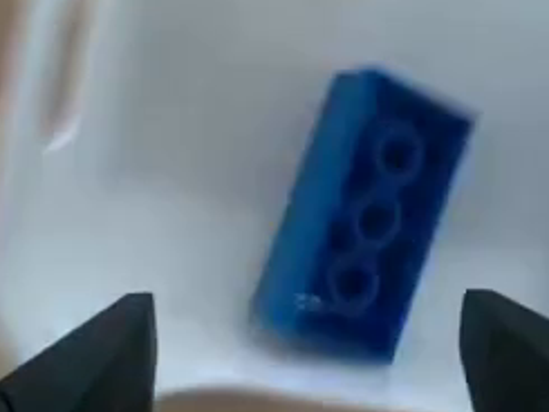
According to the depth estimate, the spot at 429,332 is 0.204m from the camera.
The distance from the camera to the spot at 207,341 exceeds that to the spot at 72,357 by 0.117m.
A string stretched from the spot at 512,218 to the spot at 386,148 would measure 0.052m.
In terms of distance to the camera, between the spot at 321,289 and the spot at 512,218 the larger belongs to the spot at 512,218.
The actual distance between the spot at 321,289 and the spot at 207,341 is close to 0.040m.
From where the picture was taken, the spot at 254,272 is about 0.200m away.
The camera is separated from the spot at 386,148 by 0.179m.
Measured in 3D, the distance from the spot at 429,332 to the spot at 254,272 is 0.052m.
